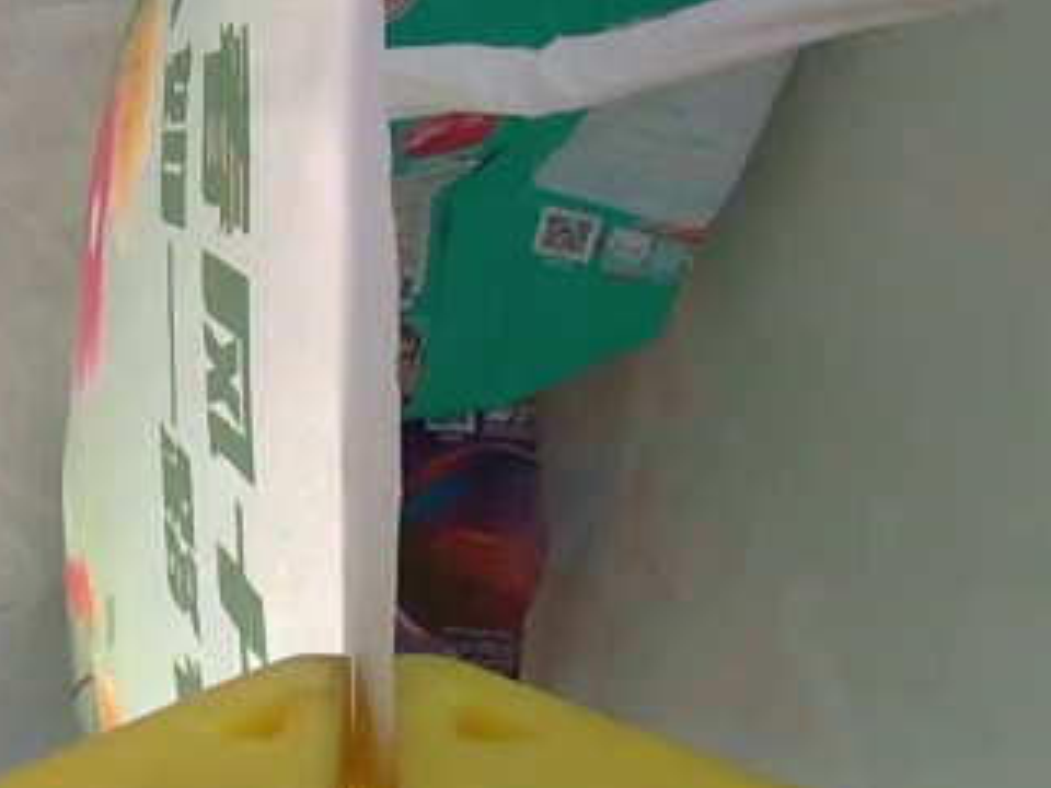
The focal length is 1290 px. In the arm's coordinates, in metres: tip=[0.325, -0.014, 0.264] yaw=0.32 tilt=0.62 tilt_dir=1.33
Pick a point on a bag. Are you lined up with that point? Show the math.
Bag: at (950, 576)
Going straight down, the gripper lands at: (268, 642)
Error right in the image ≈ 0.141 m
Error up in the image ≈ -0.016 m (measured in the arm's xy plane; from this camera angle, the point appears above the landing spot)
Image right, in the arm's axes = (cos(yaw), sin(yaw)) = (cos(0.32), sin(0.32)) = (0.949, 0.315)
Image up, in the arm's axes = (-sin(yaw), cos(yaw)) = (-0.315, 0.949)
Move = error right · image right + error up · image up = 0.141 · (0.949, 0.315) + (-0.016) · (-0.315, 0.949) = (0.139, 0.029) m
Goal = tip + move = (0.325, -0.014) + (0.139, 0.029) = (0.464, 0.015) m
Length of the move = √(0.139² + 0.029²) = 0.142 m
Lined up (within 0.02 m)? 0.142 ≥ 0.02, so no
